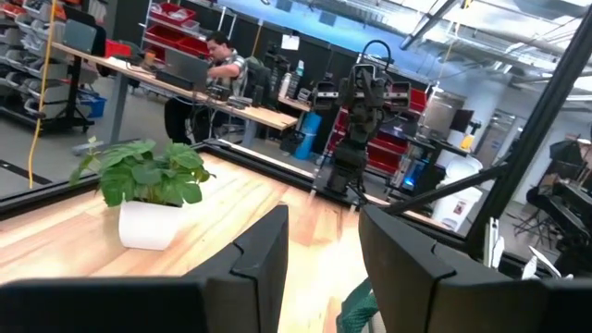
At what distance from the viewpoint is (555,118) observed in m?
0.647

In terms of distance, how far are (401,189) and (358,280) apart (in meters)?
4.022

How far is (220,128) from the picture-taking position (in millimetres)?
2971

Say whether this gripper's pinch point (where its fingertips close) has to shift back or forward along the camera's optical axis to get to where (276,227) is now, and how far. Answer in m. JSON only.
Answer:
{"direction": "back", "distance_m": 0.023}

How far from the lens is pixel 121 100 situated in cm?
301.1

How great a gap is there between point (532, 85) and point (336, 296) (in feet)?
16.564

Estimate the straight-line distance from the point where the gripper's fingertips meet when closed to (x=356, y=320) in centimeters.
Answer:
9.2

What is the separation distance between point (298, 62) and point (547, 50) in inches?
132.77

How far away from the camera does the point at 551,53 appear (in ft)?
13.146

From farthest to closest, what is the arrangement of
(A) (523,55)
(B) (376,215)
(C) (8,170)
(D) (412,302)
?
(A) (523,55) → (C) (8,170) → (B) (376,215) → (D) (412,302)

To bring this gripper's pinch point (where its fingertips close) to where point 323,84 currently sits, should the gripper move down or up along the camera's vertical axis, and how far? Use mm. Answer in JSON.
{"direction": "up", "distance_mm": 194}

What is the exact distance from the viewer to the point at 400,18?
4353 millimetres

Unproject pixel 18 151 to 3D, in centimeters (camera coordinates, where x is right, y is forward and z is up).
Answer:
(-221.8, 234.3, 14.9)

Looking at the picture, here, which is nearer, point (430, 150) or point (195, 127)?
point (195, 127)

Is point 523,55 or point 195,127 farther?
point 523,55

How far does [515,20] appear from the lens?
395.6 centimetres

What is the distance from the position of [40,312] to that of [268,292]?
4.6 cm

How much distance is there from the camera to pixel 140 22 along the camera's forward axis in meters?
3.717

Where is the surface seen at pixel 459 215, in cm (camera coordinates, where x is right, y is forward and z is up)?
(202.7, 375.4, -57.9)

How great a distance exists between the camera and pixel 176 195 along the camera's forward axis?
0.322 metres

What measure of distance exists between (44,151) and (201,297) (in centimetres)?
323.0

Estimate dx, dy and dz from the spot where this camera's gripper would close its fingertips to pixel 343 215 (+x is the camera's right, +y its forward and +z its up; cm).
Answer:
(9.5, 58.8, -8.8)

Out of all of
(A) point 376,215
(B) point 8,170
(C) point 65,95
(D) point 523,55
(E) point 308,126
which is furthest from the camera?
(D) point 523,55

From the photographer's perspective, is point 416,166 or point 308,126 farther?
point 416,166

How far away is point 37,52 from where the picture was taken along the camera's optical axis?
2.595 m

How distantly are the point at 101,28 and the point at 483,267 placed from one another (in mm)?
3032

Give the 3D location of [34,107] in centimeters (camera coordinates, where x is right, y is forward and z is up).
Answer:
(-240.5, 270.1, 56.8)
